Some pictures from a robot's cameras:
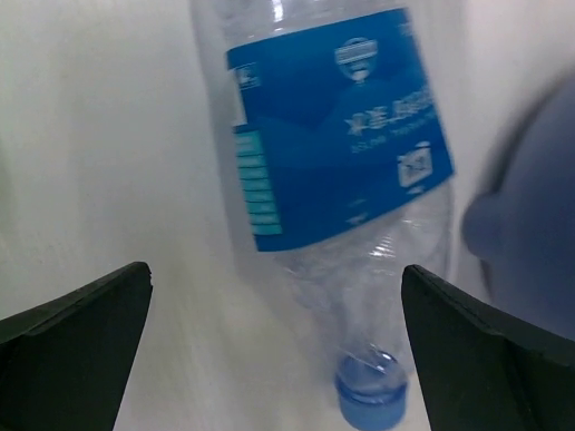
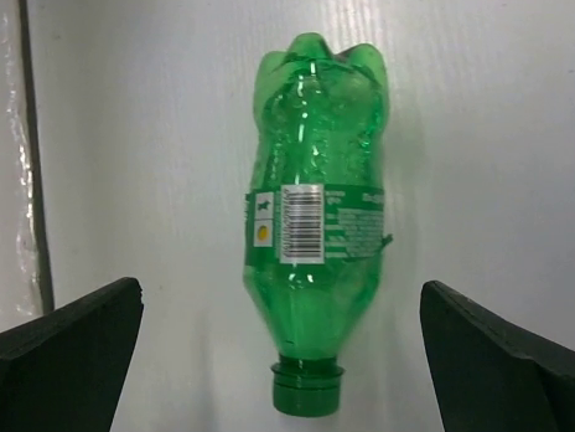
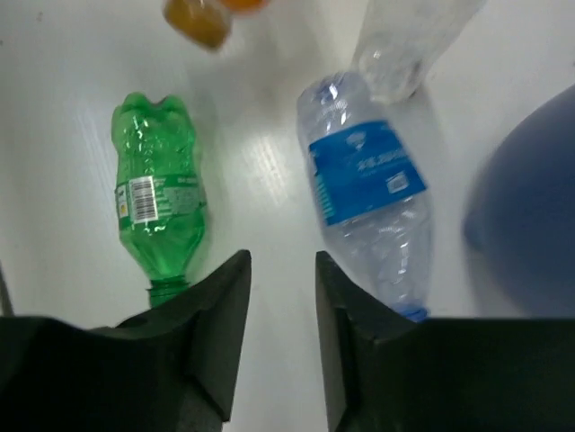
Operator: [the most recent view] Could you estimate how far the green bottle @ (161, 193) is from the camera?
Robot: 242mm.
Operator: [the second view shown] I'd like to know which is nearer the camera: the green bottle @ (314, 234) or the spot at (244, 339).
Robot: The green bottle @ (314, 234).
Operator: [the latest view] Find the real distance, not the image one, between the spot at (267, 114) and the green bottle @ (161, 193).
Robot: 122mm.
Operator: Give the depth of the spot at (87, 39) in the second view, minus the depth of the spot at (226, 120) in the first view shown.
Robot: 103mm.
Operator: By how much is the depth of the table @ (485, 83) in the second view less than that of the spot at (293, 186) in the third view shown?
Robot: 63mm.
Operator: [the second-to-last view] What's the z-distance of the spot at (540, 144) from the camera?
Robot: 237mm.
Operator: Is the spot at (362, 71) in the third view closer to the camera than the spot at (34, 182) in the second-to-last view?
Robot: No.
